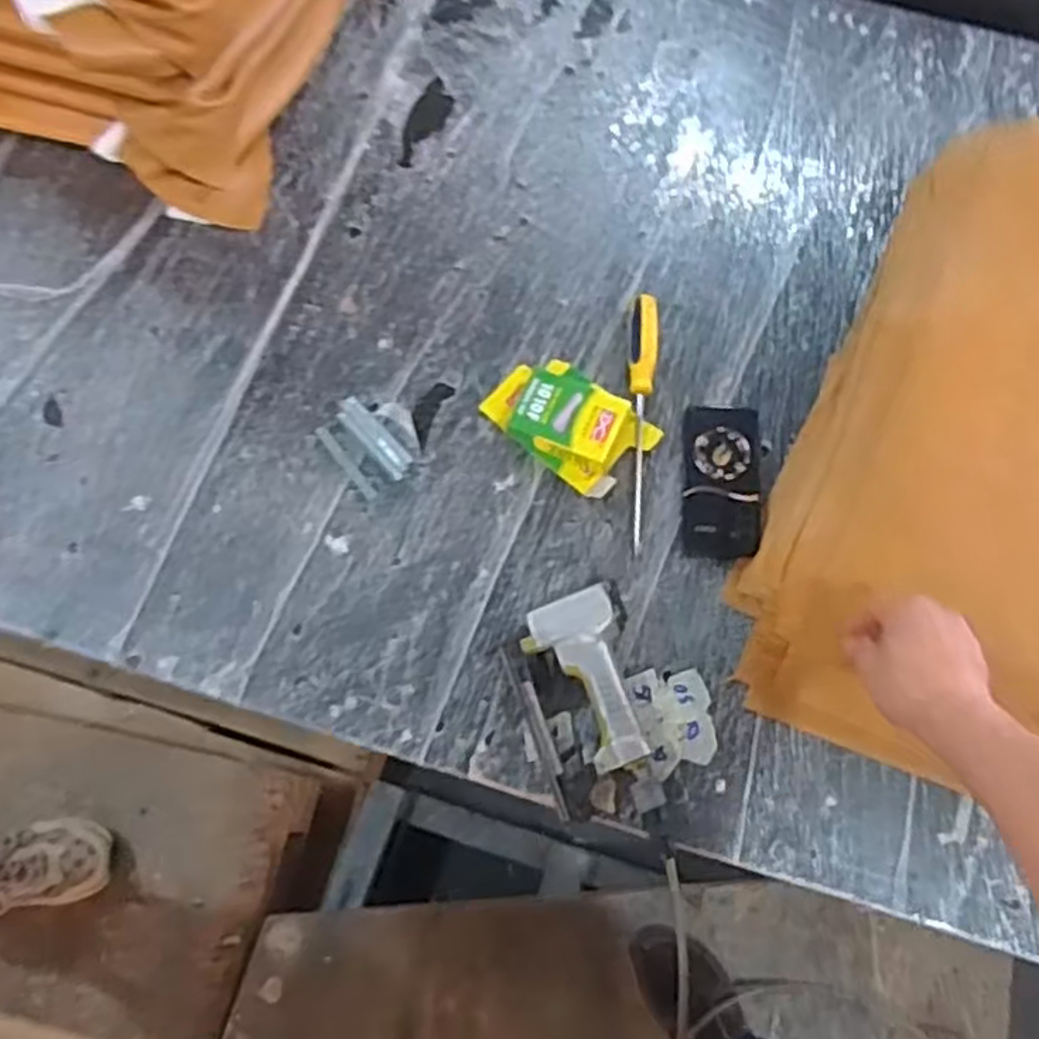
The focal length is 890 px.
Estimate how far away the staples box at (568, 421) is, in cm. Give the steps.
Edge pixels: (491, 391), (612, 489)
Real size across the line of sight ≈ 16.6 cm
Size in the image = √((612 - 491)² + (489 - 391)²) = 156 px
Distance = focal length · real size / size in the image = 890 · 16.6 / 156 = 94.7 cm
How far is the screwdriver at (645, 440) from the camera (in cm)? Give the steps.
Edge pixels: (635, 300), (640, 550)
Real size across the line of sight ≈ 26.6 cm
Size in the image = √((640 - 635)² + (550 - 300)²) = 250 px
Distance = focal length · real size / size in the image = 890 · 26.6 / 250 = 94.7 cm
